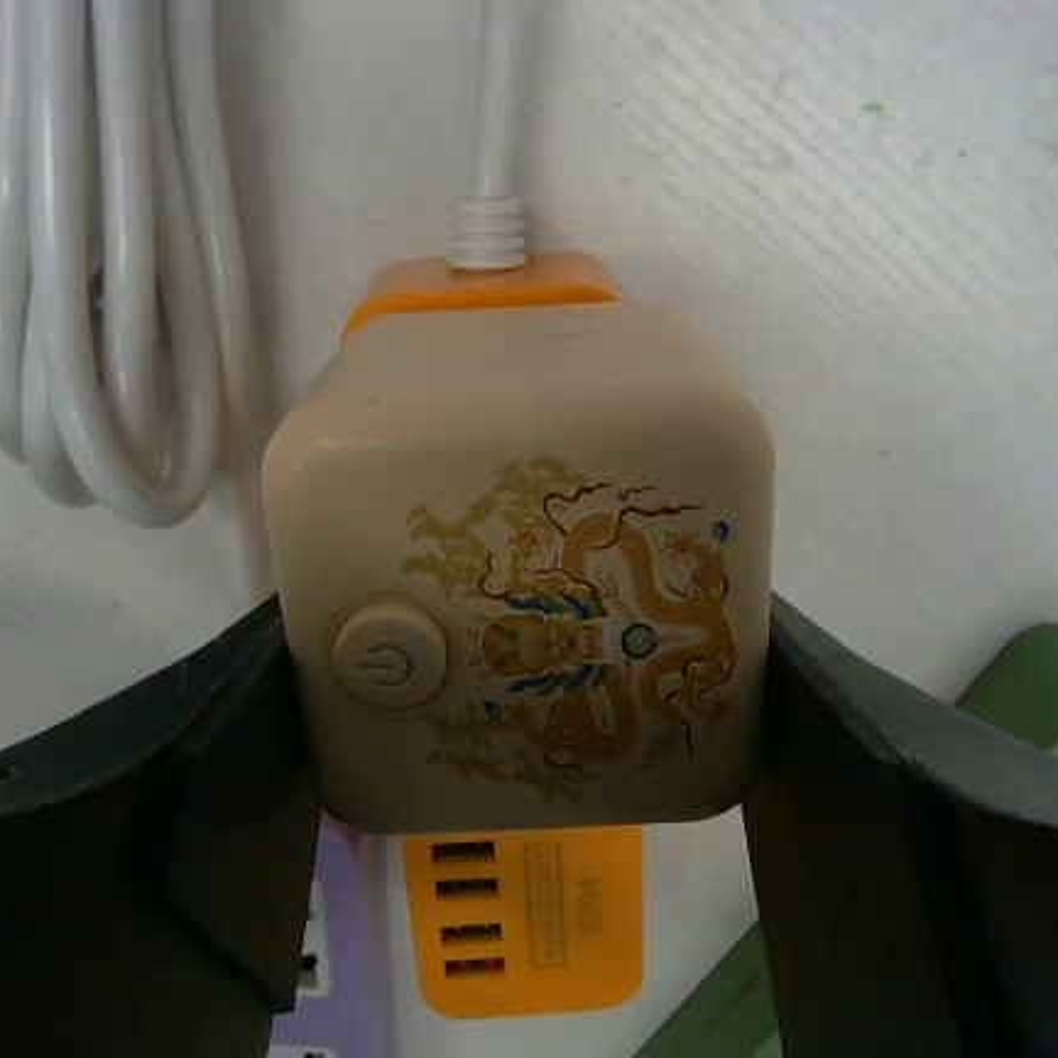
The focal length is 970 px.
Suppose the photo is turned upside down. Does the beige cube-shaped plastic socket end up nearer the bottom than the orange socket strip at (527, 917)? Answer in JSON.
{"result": "yes"}

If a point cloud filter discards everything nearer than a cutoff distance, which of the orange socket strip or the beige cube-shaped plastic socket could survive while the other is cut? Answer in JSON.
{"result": "the orange socket strip"}

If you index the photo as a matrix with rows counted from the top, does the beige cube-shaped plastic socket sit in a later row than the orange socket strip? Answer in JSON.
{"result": "no"}

